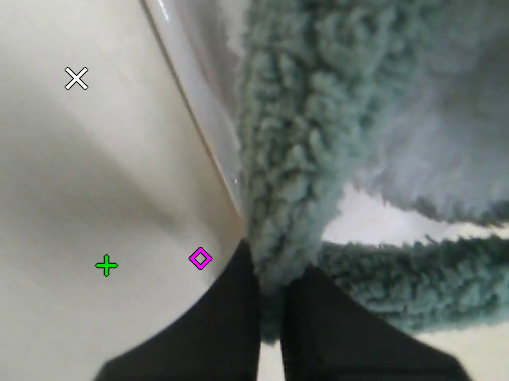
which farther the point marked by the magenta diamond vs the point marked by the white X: the point marked by the magenta diamond
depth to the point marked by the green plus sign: 0.15 m
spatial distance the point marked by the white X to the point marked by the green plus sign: 0.07 m
